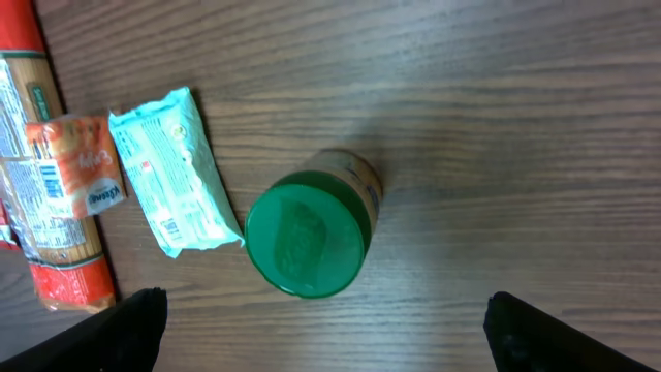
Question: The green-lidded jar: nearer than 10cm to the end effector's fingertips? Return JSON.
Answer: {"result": true}

